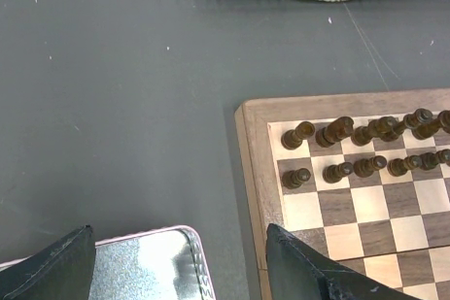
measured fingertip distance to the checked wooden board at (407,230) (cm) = 26.1
